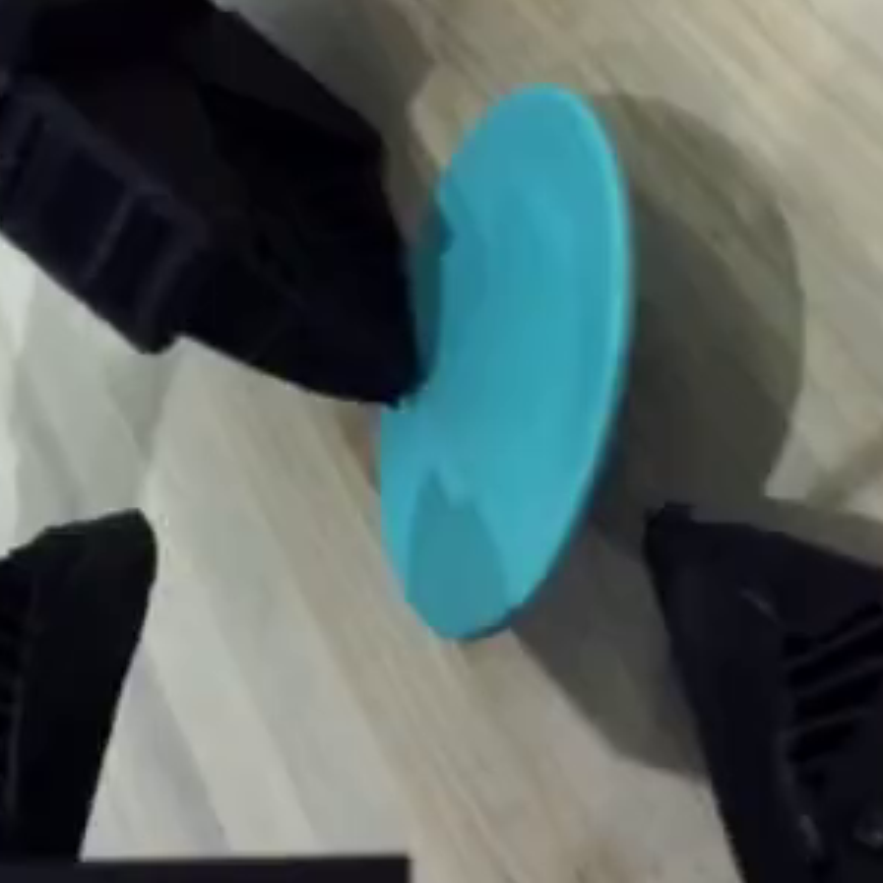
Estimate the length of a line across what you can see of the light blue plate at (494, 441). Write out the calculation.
Actual size: about 10.7 cm
Edge pixels: (459, 635), (562, 90)
Size in the image = sqrt((562 - 459)^2 + (635 - 90)^2) = 555 px
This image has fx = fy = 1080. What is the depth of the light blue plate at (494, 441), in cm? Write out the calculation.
Depth = focal length * actual size / size in the image = 1080 * 10.7 / 555 = 20.8 cm
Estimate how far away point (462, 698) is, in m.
0.276
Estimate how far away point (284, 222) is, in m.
0.248
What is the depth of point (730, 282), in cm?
21.4
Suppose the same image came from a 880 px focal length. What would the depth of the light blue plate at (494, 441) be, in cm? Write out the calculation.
Depth = focal length * actual size / size in the image = 880 * 10.7 / 555 = 17.0 cm
